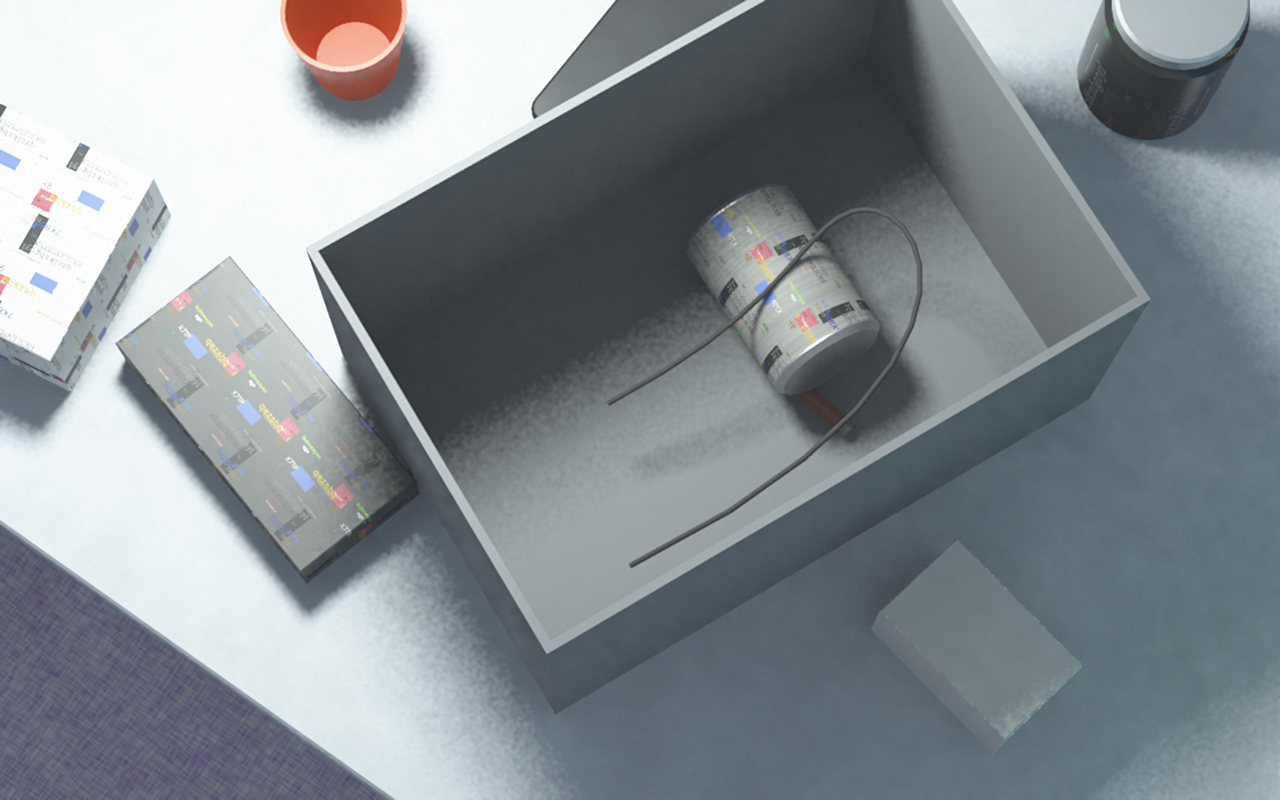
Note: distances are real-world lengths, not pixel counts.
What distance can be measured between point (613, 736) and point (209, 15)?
52.5 cm

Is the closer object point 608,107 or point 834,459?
point 608,107

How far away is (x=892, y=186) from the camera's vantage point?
1.87 m

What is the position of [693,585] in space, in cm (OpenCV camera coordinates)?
(2.9, 10.2, 164.2)

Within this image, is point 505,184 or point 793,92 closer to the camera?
point 505,184

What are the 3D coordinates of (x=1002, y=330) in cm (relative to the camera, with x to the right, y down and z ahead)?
(22.3, -4.3, 184.8)

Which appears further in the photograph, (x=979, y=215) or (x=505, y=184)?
(x=979, y=215)

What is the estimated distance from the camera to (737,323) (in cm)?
179.6

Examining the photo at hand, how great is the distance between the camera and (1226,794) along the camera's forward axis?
1.78m

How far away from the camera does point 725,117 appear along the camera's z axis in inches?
71.92

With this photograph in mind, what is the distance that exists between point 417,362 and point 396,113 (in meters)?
0.16

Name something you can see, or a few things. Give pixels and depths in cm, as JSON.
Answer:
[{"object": "box", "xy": [268, 419], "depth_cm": 179.5}, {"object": "cup", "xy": [347, 42], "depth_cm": 189.0}]

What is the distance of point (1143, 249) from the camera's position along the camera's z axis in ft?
6.12

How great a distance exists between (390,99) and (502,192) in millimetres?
198

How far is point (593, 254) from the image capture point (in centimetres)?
185.8

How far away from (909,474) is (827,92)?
0.966ft

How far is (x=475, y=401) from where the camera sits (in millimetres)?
1834

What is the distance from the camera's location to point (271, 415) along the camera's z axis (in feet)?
5.89
